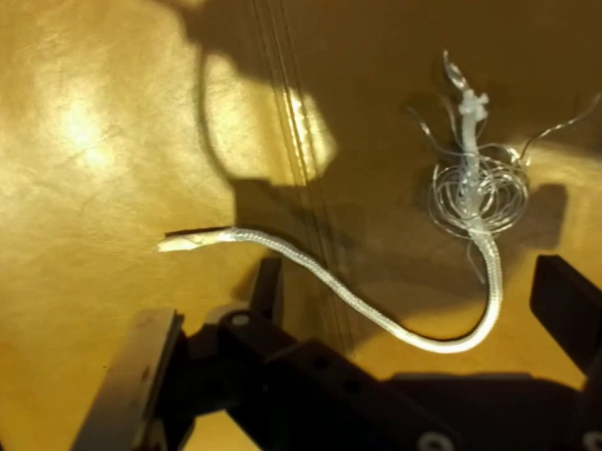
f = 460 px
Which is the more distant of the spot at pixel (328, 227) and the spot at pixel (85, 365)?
spot at pixel (85, 365)

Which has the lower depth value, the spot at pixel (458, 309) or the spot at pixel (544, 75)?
spot at pixel (544, 75)

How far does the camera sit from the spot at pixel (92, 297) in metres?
0.254

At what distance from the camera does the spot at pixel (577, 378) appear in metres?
0.235

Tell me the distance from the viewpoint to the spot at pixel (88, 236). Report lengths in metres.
0.244

